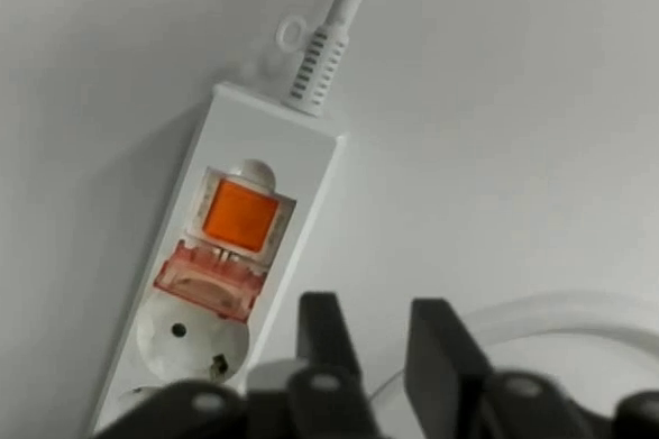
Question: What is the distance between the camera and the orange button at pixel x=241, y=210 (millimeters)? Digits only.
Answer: 292

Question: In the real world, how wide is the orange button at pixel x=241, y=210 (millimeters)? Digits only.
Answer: 22

